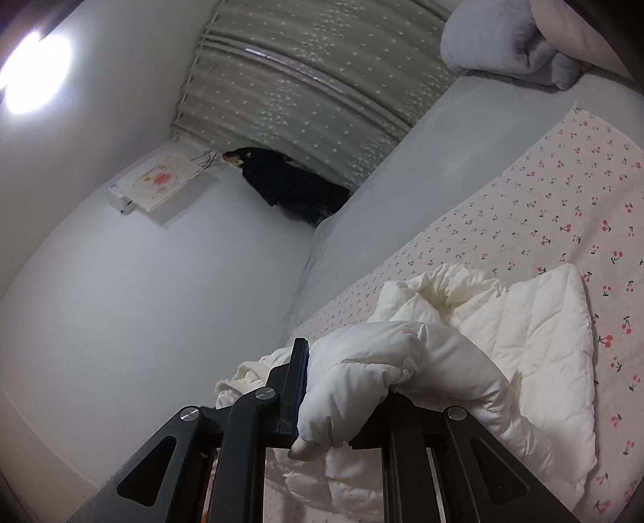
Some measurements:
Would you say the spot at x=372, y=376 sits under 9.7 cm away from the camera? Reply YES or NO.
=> YES
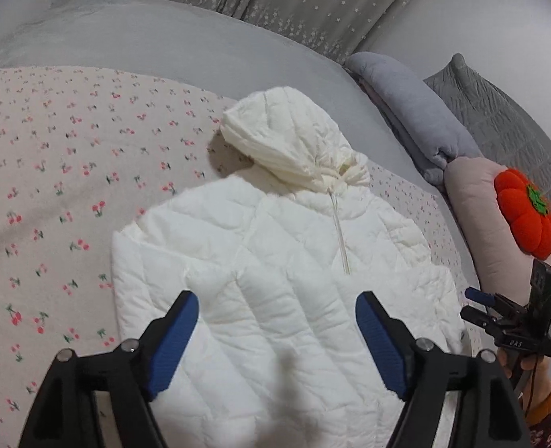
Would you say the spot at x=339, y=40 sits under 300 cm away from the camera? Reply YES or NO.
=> YES
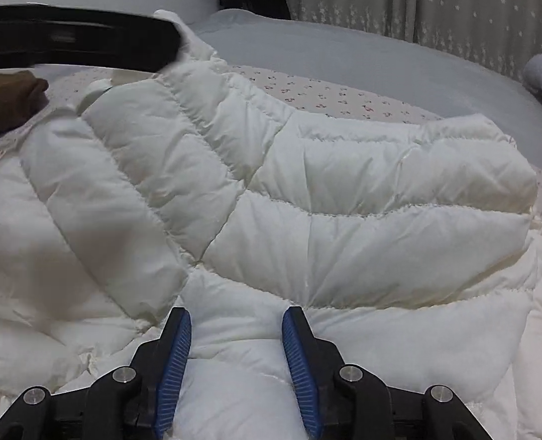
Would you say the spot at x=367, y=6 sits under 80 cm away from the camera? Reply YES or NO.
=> NO
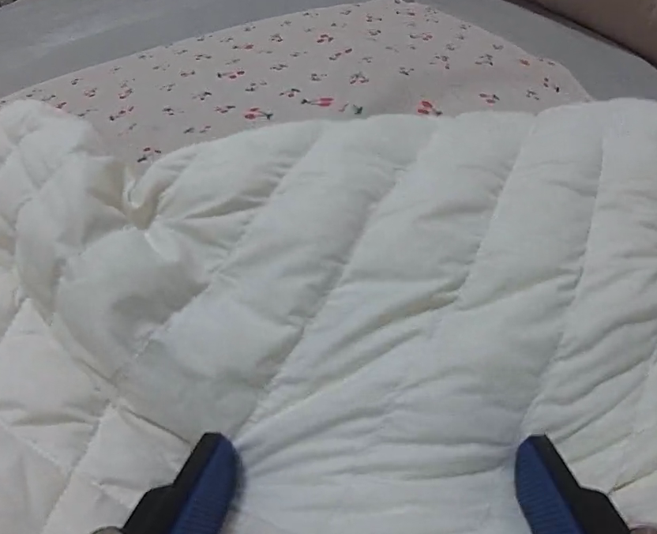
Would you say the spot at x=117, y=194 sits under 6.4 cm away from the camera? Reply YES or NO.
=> NO
